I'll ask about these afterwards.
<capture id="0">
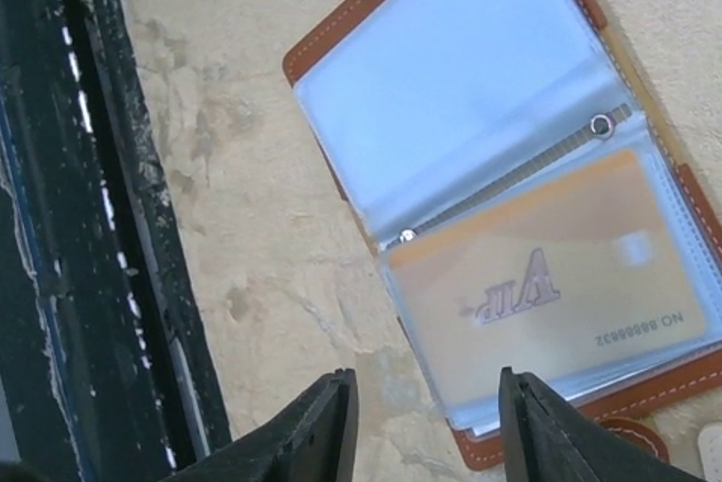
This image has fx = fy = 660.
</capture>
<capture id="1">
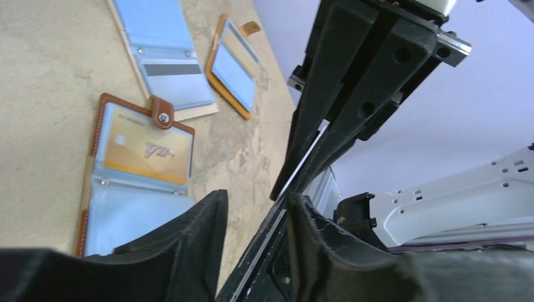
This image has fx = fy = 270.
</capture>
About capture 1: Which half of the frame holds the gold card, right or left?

left

